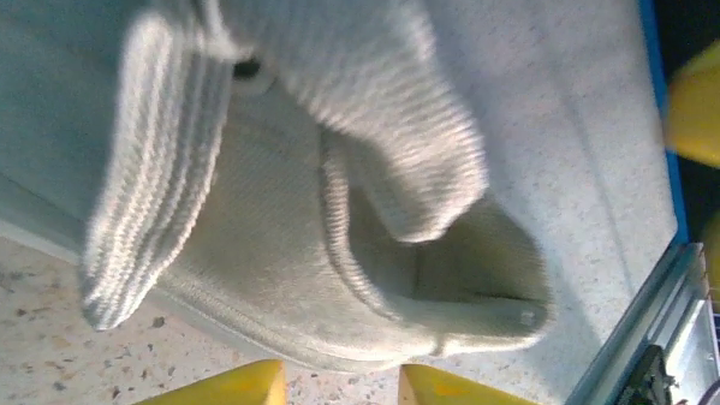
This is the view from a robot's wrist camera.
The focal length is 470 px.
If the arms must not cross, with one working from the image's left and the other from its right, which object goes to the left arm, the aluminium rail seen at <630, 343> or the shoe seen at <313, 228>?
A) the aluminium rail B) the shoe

B

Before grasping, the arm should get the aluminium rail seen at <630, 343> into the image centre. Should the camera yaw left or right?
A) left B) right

B

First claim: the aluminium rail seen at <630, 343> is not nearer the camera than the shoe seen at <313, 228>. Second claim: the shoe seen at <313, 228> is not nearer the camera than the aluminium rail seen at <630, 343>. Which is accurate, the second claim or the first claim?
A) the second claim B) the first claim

B

